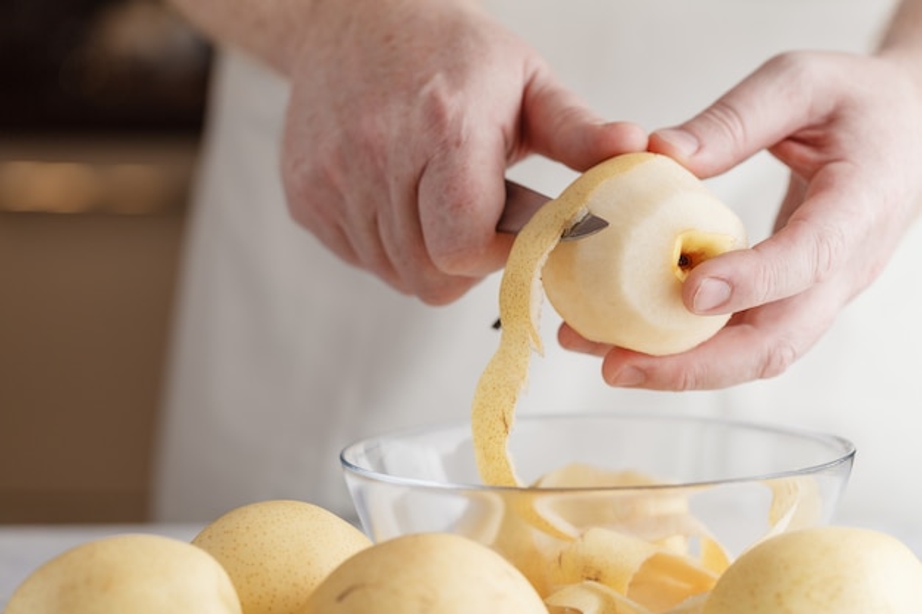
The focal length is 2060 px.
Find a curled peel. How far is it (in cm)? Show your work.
Location: (525, 318)
Edge pixels: (477, 468), (610, 159)
Apparent size = √((610 - 477)² + (468 - 159)²) = 336 px
Real size ≈ 14.0 cm
Depth = focal length × real size / apparent size = 2060 × 14.0 / 336 = 85.8 cm
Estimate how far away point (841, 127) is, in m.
1.02
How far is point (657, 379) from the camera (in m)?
0.95
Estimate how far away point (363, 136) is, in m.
1.06
